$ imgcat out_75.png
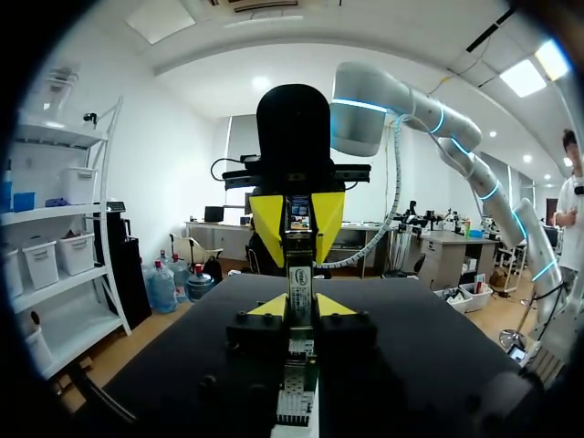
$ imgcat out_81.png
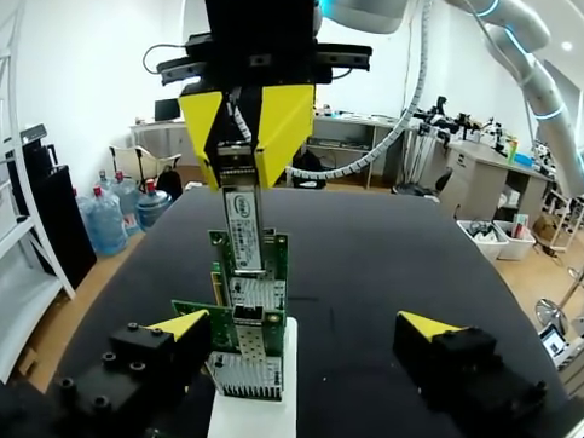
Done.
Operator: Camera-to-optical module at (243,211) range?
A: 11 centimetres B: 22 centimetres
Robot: A: 11 centimetres
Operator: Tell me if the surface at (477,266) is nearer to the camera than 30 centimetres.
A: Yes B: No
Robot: B: No
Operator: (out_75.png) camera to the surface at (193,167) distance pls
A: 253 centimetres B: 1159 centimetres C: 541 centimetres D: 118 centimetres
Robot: A: 253 centimetres
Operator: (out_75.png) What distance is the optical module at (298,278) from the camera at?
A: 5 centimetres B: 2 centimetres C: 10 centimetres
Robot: C: 10 centimetres
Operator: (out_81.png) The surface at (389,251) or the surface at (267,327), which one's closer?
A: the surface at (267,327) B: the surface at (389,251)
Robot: A: the surface at (267,327)
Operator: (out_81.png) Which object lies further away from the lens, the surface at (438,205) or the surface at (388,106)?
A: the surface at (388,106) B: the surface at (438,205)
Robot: A: the surface at (388,106)
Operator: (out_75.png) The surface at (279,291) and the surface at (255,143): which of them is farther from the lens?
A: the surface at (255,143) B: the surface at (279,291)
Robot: A: the surface at (255,143)
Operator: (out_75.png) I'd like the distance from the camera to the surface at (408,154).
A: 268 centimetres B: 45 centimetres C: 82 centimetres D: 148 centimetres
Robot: A: 268 centimetres
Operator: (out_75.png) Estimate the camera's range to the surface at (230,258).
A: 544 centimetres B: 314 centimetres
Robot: B: 314 centimetres
